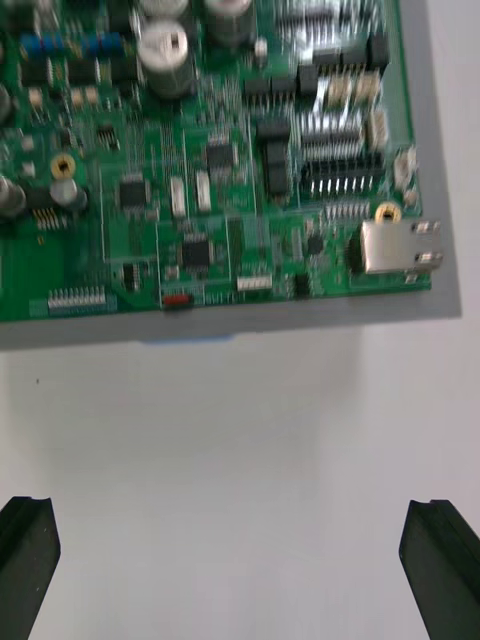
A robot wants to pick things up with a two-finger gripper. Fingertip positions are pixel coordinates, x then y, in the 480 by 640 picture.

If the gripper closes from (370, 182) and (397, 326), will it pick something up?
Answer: Yes

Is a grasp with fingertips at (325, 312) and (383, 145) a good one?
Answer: No

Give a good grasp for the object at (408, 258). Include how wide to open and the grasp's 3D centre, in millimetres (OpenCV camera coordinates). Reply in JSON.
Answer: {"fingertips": [[387, 194], [391, 308]], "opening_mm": 40, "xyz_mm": [54, -24, 136]}

